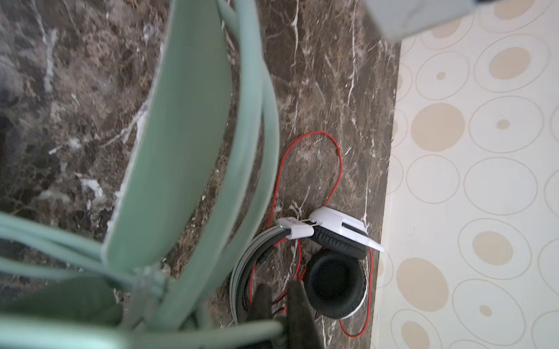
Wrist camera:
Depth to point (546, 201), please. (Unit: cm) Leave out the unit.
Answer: 39.7
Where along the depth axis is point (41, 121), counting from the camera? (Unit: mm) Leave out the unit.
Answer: 180
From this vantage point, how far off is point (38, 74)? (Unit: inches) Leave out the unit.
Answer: 6.9
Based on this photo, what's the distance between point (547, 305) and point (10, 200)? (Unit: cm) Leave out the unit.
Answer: 71.0
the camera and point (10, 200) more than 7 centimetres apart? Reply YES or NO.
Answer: YES
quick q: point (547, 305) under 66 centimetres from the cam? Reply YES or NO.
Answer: YES
